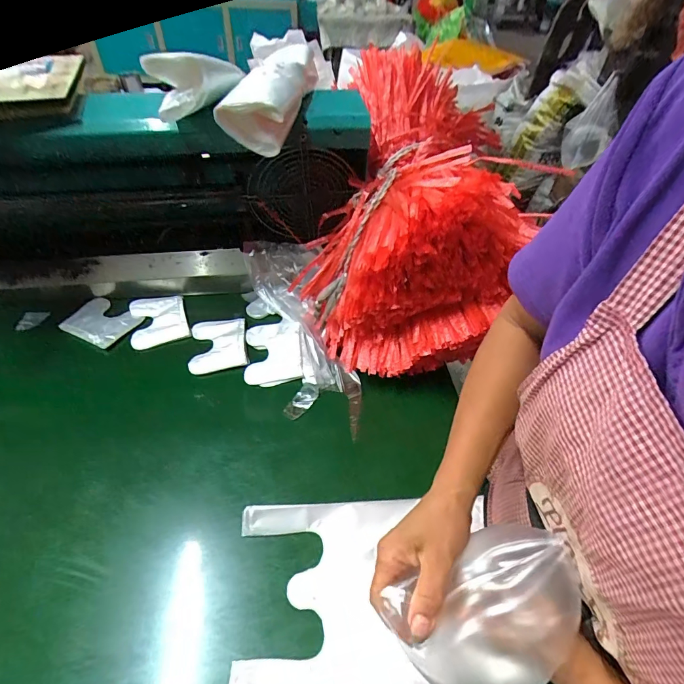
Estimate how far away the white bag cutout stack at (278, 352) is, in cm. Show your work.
Opposite edges: (273, 323), (273, 386)
True size ≈ 11.3 cm
Size in pixels = 386 - 323 = 63 px
Focal length ≈ 390 px
Depth = focal length · true size / size in pixels = 390 · 11.3 / 63 = 70.0 cm
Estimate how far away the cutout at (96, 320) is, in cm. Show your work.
Opposite edges: (59, 328), (143, 318)
True size ≈ 16.1 cm
Size in pixels = √((143 - 59)² + (328 - 318)²) = 85 px
Depth = focal length · true size / size in pixels = 390 · 16.1 / 85 = 73.9 cm
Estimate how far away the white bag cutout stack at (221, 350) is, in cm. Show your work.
Opposite edges: (188, 362), (248, 362)
True size ≈ 10.9 cm
Size in pixels = 248 - 188 = 60 px
Depth = focal length · true size / size in pixels = 390 · 10.9 / 60 = 70.8 cm
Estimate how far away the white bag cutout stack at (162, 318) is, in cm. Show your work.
Opposite edges: (131, 335), (190, 335)
True size ≈ 11.3 cm
Size in pixels = 190 - 131 = 59 px
Depth = focal length · true size / size in pixels = 390 · 11.3 / 59 = 74.7 cm
